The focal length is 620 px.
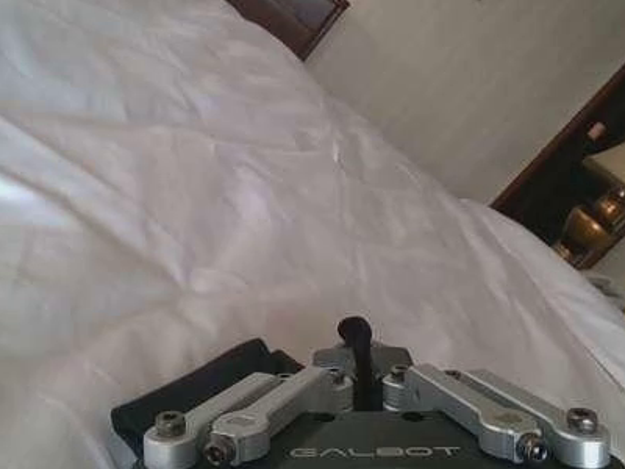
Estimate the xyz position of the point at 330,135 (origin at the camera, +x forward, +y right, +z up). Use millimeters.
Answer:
(988, 29, 159)

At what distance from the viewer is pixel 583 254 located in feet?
8.74

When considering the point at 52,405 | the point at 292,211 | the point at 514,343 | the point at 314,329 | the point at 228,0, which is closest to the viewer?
the point at 52,405

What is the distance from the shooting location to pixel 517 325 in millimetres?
865

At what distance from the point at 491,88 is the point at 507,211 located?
76.9 centimetres

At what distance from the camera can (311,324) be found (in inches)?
16.03

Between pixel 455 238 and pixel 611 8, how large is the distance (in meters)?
3.16

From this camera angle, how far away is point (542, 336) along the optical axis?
895mm

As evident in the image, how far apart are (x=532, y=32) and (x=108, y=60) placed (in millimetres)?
3546

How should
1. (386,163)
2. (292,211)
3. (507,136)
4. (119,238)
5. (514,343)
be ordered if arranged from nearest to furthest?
(119,238) < (292,211) < (514,343) < (386,163) < (507,136)

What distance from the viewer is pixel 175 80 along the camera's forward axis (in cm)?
60.6

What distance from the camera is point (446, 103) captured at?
145.18 inches

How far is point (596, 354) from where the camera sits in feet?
3.90

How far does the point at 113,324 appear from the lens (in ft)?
0.90

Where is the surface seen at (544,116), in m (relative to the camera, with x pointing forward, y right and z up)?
(3.749, 1.430, 0.727)

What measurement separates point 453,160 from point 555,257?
2.35m

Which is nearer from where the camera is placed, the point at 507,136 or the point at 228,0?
the point at 228,0

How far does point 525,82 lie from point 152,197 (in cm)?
367.6

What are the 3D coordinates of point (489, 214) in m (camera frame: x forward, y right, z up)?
(1.788, 0.517, 0.057)

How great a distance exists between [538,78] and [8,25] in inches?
146.66

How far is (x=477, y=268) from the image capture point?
100.0 centimetres

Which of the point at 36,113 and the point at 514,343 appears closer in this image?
the point at 36,113

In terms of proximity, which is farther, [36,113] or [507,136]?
[507,136]
